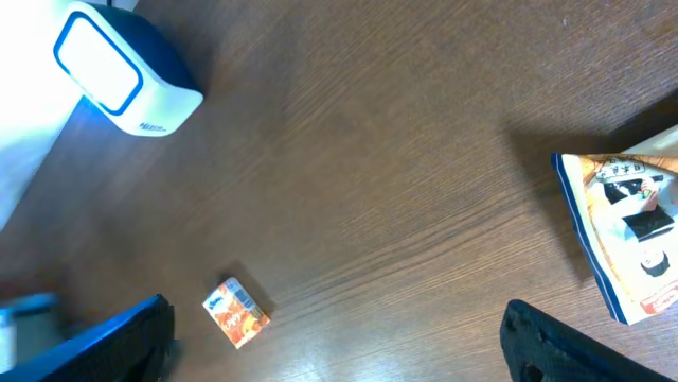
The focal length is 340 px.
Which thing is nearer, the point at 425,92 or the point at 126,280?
the point at 425,92

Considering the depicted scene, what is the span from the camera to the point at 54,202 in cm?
58.6

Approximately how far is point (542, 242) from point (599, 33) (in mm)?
160

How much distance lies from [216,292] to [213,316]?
33 millimetres

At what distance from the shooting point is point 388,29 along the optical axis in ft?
0.97

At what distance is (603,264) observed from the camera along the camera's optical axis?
0.23m

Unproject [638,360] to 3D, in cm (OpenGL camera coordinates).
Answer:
(24.4, -13.7, -27.6)

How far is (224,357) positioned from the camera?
1.619 ft

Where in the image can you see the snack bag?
(620, 249)

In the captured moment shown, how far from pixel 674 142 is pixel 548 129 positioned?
71 mm

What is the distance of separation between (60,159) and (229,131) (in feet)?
1.17

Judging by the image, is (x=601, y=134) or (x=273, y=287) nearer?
(x=601, y=134)

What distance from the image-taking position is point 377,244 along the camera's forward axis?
0.35 m

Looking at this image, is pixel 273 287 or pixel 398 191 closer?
pixel 398 191

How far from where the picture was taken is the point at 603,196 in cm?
21.5

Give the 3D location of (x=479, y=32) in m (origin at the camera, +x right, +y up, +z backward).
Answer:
(0.112, 0.124, -0.267)

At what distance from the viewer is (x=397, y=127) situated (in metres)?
0.31

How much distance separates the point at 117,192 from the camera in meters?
0.51
